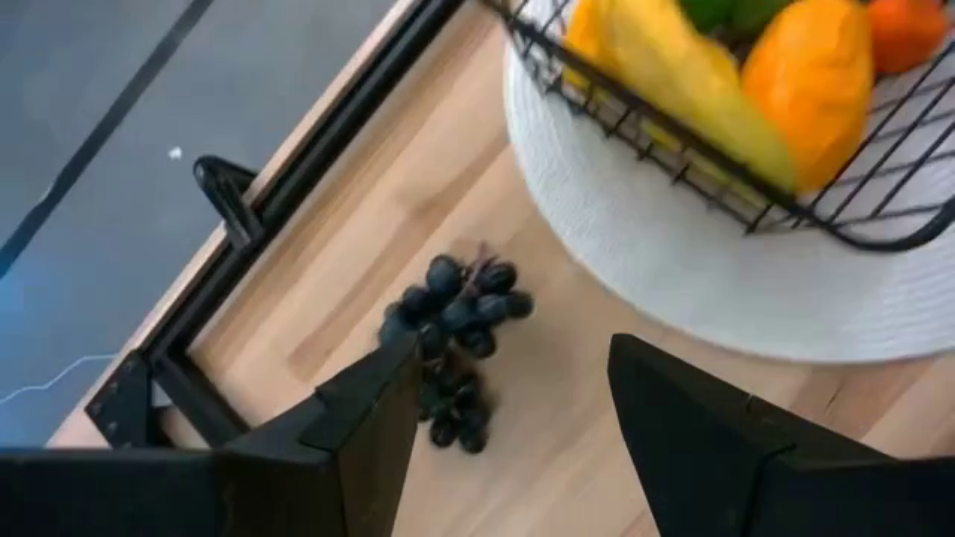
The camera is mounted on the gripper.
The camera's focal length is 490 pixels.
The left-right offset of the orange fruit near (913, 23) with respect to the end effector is 0.206 metres right.
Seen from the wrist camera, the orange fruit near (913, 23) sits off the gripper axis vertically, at 0.091 metres up.
